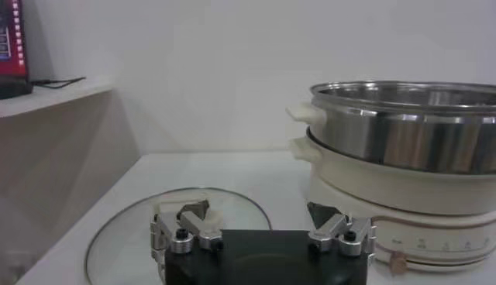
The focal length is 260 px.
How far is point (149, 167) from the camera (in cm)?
66.4
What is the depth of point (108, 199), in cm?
52.8
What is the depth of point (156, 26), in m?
0.654
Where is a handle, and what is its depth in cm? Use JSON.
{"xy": [305, 152], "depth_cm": 39.9}
